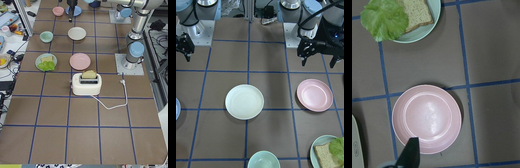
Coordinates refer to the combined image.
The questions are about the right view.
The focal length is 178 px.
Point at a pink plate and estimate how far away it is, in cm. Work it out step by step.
Location: (427, 118)
Opposite edges: (396, 103), (458, 134)
Apparent size = √((458 - 396)² + (134 - 103)²) = 69 px
Physical size ≈ 20.1 cm
Depth = focal length × physical size / apparent size = 178 × 20.1 / 69 = 51.9 cm
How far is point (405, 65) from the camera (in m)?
0.53
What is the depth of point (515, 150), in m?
0.53
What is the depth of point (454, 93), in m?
0.53
